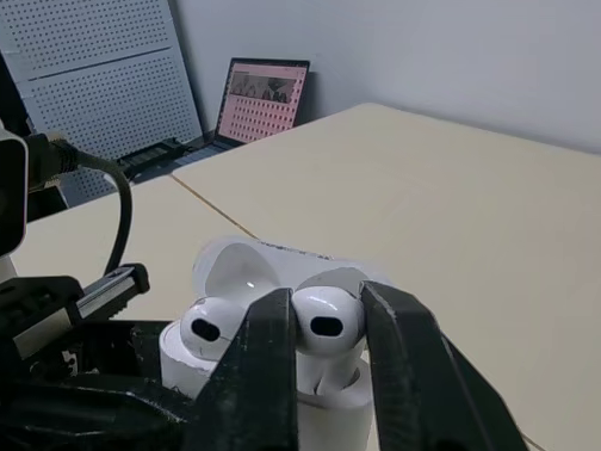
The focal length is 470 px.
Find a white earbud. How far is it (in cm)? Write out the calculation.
Location: (211, 323)
Edges: (194, 355), (222, 298)
Span in pixels = √((222 - 194)² + (355 - 298)²) = 64 px
Physical span ≈ 1.5 cm
Distance = focal length × physical span / span in pixels = 470 × 1.5 / 64 = 11.0 cm
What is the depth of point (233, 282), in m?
0.12
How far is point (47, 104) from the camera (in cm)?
121.3
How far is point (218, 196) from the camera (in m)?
0.60
